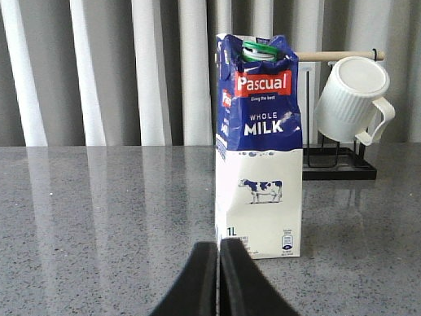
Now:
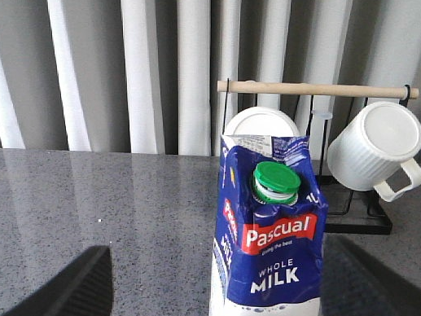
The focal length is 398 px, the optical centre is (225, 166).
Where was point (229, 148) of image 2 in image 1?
[222, 39]
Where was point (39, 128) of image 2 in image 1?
[60, 127]
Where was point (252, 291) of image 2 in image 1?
[246, 134]
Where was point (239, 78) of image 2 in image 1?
hidden
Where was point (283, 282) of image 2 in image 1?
[270, 131]
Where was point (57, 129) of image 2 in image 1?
[76, 129]
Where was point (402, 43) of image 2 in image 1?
[371, 32]
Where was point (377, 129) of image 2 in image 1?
[349, 74]
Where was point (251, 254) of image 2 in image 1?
[242, 97]
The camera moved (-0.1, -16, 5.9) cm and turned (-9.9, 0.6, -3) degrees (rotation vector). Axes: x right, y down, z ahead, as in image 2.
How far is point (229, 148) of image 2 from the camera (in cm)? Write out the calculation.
In image 1: (222, 39)
Lens distortion: small
Corrected for the turn = (222, 39) rotated by (9.9, -0.6, 3) degrees = (226, -42)
Shift in y = -42 − 148 = -190 px
Pixels from centre = -42 − 166 = -208 px
Depth = (focal length × move down − pixels from centre × move ahead) / shift = (398 × (-16) − (-208) × 5.9) / (-190) = (-6368 − (-1227.2)) / (-190) = -5140.8 / (-190) = 27.1 cm
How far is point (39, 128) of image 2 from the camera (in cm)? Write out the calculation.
In image 1: (60, 127)
Lens distortion: small
Corrected for the turn = (60, 127) rotated by (9.9, -0.6, 3) degrees = (53, 46)
Shift in y = 46 − 128 = -82 px
Pixels from centre = 46 − 166 = -120 px
Depth = (focal length × move down − pixels from centre × move ahead) / shift = (398 × (-16) − (-120) × 5.9) / (-82) = (-6368 − (-708)) / (-82) = -5660 / (-82) = 69.0 cm
